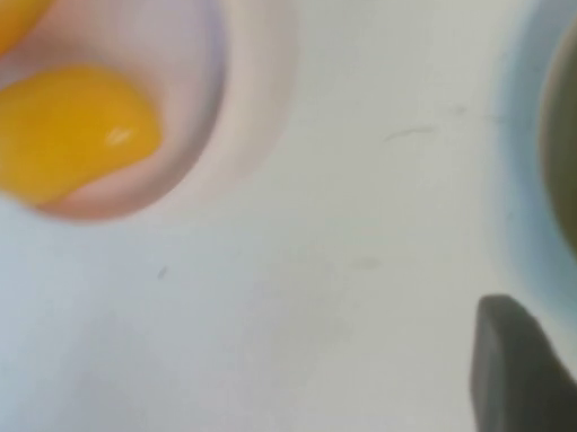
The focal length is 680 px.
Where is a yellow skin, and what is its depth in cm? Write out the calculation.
Position in the image: (72, 124)
Edges: (30, 78), (82, 185)
Size in the image = √((82 − 30)² + (185 − 78)²) = 119 px
Actual size ≈ 5.8 cm
Distance from the camera = focal length × actual size ÷ size in the image = 680 × 5.8 ÷ 119 = 33.1 cm
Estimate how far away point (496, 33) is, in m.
0.31
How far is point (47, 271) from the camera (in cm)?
40.5
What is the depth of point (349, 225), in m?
0.34
